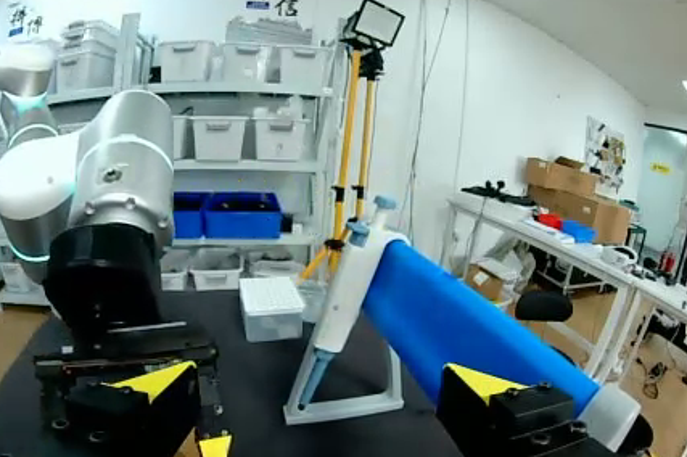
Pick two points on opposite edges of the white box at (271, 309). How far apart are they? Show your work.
Actual size ≈ 10.8 cm
Edges: (242, 311), (305, 308)
Apparent size = √((305 - 242)² + (311 - 308)²) = 63 px
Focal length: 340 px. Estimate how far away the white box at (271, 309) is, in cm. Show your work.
Distance from the camera = focal length · actual size / apparent size = 340 · 10.8 / 63 = 58.3 cm
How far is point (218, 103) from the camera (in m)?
1.950
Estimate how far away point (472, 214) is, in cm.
218.8
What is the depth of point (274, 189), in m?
2.348
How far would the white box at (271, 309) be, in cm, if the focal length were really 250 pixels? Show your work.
Distance from the camera = focal length · actual size / apparent size = 250 · 10.8 / 63 = 42.9 cm
